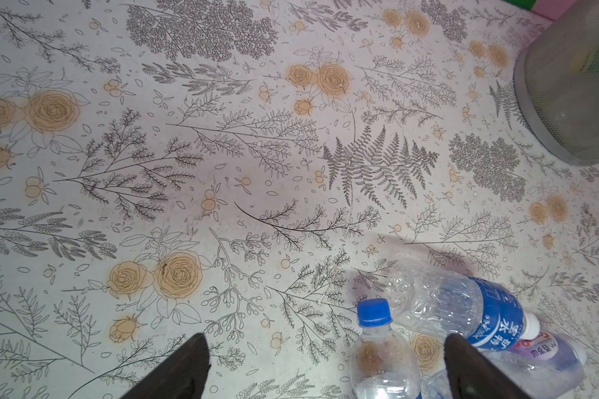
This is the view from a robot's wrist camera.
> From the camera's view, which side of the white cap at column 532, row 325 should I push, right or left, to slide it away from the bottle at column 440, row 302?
Left
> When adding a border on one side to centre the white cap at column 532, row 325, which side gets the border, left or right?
Right
